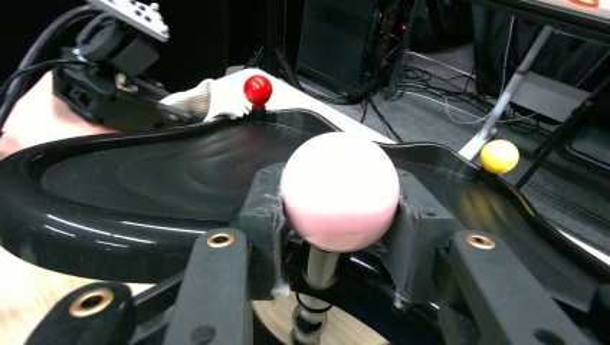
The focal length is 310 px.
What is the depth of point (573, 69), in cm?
159.6
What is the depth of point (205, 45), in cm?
135.5
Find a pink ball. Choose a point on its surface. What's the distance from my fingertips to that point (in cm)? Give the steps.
Where the fingertips would meet: pixel (329, 190), depth: about 11.2 cm
Pink ball: pixel (340, 190), depth: about 8.2 cm
Ahead = object depth - fingertip depth = 8.2 - 11.2 = -3.0 cm
Right of the fingertips: about 0.0 cm
Down from the fingertips: about -0.2 cm
Straight-line distance = sqrt(ahead^2 + right^2 + down^2) = sqrt((-3.0)^2 + 0.0^2 + (-0.2)^2) = 3.0 cm
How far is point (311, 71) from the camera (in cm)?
178.9
